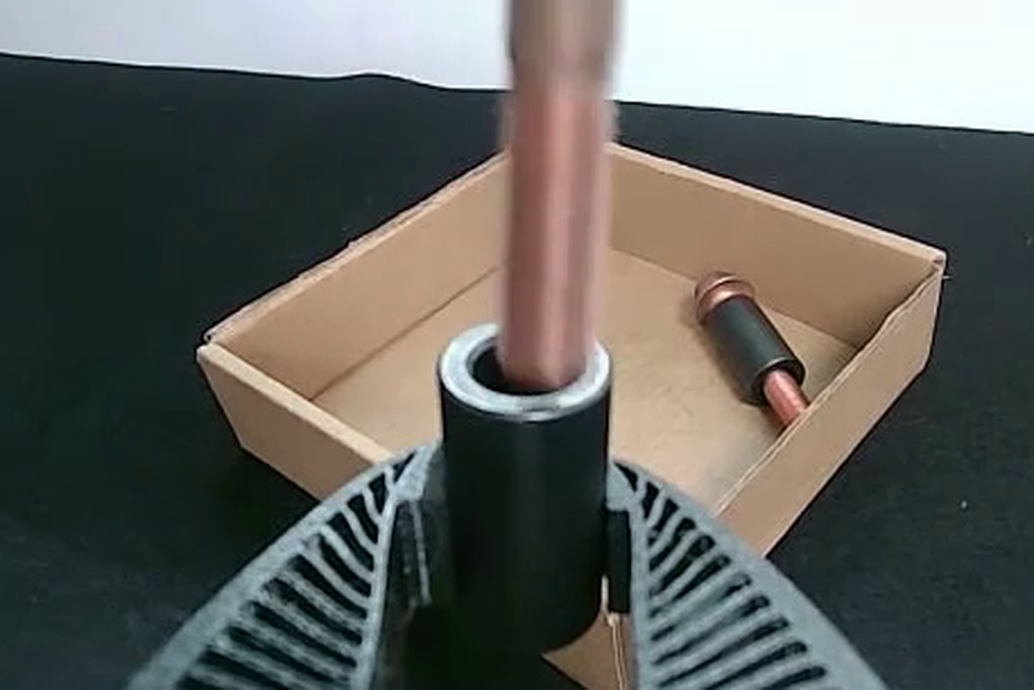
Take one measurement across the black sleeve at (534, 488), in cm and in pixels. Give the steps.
Physical size ~ 1.8 cm
Edges: (445, 486), (606, 491)
Size in the image = sqrt((606 - 445)**2 + (491 - 486)**2) = 161 px
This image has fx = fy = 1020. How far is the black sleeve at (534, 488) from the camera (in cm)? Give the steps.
Distance from the camera = focal length * physical size / size in the image = 1020 * 1.8 / 161 = 11.4 cm
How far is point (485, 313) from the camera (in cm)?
39.0
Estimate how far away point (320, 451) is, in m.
0.279
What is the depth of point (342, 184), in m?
0.458
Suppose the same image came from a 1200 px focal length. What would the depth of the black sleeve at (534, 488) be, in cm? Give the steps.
Distance from the camera = focal length * physical size / size in the image = 1200 * 1.8 / 161 = 13.4 cm
